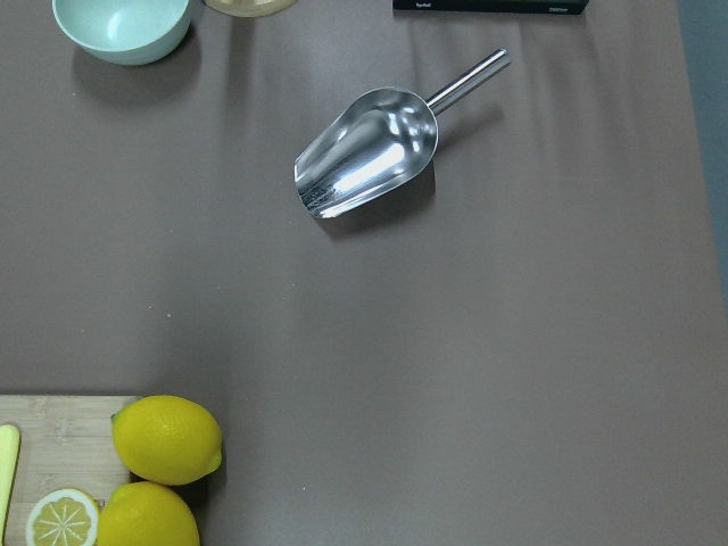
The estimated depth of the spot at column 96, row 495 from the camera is 0.436 m.
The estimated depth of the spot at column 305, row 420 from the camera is 0.469 m.
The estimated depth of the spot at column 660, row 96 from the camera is 0.557 m.
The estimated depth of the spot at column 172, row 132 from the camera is 0.536 m.
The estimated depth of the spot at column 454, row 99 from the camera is 0.505 m.
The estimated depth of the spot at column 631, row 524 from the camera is 0.453 m.
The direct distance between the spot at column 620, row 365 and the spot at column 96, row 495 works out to 0.473 m.
